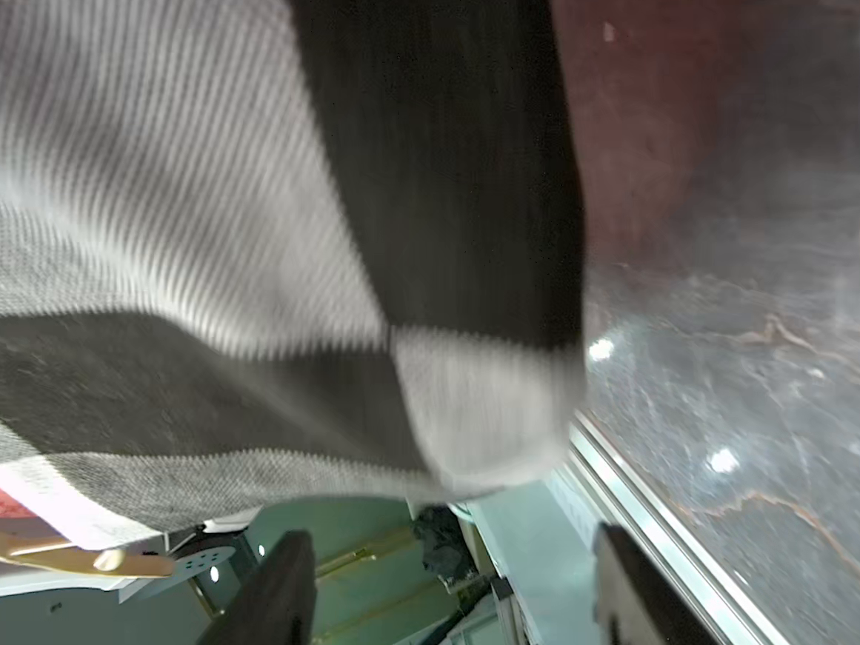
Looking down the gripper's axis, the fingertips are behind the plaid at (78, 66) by 10 mm.
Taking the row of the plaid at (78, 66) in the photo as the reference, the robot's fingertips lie below it.
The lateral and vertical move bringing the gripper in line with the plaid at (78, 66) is 51 mm to the left and 81 mm up.
